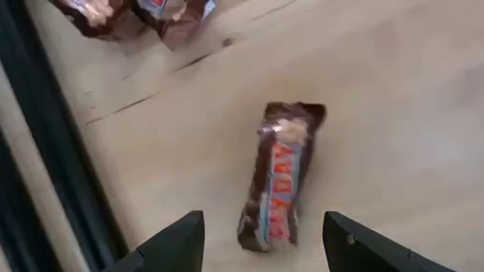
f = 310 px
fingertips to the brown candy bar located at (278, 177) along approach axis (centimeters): 5.8
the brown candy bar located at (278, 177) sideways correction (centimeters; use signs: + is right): +1.1
